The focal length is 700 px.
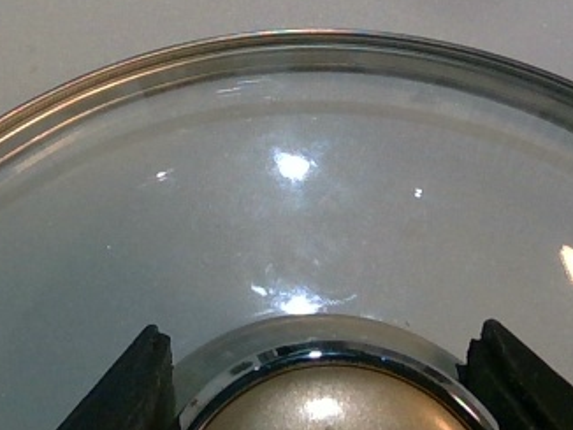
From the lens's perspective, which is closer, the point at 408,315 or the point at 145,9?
the point at 408,315

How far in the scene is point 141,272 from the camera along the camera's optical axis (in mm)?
176

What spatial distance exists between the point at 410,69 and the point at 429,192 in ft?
0.117

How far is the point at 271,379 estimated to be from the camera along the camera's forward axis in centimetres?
8.4

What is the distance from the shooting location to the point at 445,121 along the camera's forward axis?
0.628 ft

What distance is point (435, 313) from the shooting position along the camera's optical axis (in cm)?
17.0

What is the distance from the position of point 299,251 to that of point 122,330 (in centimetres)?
4.8

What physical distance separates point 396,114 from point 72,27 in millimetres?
103

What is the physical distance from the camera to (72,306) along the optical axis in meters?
0.171

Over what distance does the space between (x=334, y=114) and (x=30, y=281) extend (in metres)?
0.091

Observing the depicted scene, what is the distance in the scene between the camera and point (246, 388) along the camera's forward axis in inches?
3.27

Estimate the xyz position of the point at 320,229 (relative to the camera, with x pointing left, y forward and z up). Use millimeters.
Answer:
(-9, 180, -4)

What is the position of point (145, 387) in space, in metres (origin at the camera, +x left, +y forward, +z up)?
(0.016, 0.080, -0.020)

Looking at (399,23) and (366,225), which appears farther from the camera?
(399,23)

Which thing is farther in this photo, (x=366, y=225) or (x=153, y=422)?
(x=366, y=225)

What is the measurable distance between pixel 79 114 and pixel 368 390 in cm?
13.1

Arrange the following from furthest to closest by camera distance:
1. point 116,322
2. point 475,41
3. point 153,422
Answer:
point 475,41 > point 116,322 > point 153,422

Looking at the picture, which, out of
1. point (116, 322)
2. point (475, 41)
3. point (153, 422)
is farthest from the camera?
point (475, 41)

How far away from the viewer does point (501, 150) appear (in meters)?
0.187

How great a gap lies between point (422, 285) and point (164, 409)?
0.335ft

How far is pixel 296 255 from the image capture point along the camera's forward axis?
0.583ft

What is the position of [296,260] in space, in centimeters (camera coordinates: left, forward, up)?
(-0.2, 17.7, -1.1)

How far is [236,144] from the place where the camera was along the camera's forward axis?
189mm
